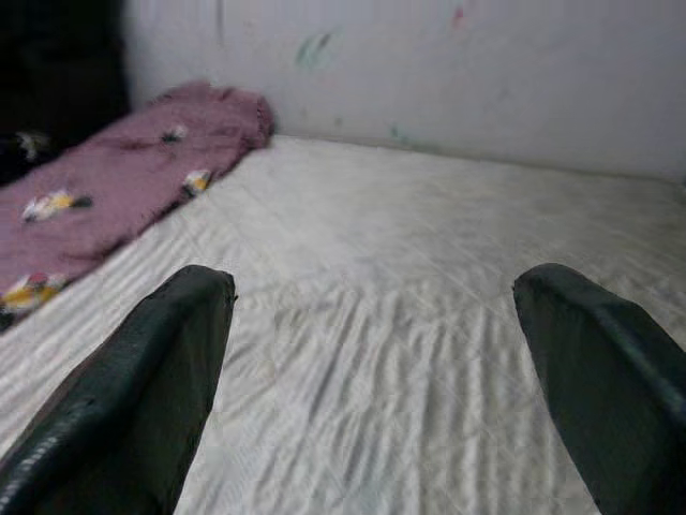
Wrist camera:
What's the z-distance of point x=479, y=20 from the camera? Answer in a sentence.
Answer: The estimated depth of point x=479, y=20 from the camera is 114.8 centimetres.
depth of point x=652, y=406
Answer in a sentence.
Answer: Measured from the camera, point x=652, y=406 is 6.1 centimetres away.
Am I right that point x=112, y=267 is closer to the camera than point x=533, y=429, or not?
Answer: nope
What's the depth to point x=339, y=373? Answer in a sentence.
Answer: From the viewpoint of this photo, point x=339, y=373 is 58.3 centimetres away.
